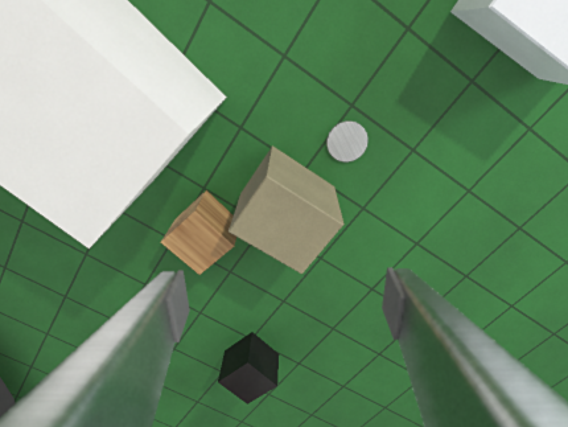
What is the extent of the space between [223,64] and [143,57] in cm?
5.4

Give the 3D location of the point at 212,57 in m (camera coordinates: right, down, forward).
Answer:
(-0.035, -0.076, 0.186)

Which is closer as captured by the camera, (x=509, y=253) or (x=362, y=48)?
(x=362, y=48)

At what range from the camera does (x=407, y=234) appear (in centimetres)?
22.5

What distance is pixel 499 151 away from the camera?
202 millimetres

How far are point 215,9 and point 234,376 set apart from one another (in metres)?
0.210

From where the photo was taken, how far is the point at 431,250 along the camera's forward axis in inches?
9.02

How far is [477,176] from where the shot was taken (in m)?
0.209

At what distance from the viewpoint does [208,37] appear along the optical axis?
0.182 m

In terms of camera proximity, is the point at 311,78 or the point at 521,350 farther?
the point at 521,350

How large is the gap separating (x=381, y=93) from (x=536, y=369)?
231 mm

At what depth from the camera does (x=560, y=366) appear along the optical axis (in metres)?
0.267

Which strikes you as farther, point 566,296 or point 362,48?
point 566,296

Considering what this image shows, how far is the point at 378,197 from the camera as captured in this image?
0.706ft

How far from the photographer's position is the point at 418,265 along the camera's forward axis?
9.21 inches

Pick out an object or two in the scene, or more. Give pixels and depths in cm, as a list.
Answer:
- coin [346,140]: 20.0 cm
- block [287,212]: 16.8 cm
- cube [250,368]: 23.7 cm

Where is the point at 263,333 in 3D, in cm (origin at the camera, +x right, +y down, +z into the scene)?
(-1.4, 8.5, 26.1)

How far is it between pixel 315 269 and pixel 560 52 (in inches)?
6.17
